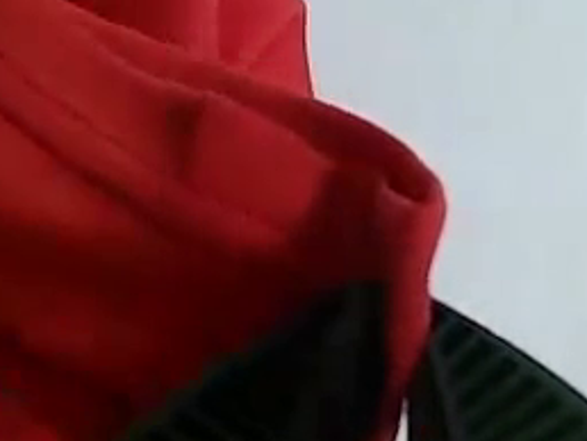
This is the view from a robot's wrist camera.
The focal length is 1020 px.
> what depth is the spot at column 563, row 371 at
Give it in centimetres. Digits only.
21.2
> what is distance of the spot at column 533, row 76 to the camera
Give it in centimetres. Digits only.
21.5
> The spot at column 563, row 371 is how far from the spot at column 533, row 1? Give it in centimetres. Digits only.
8.0
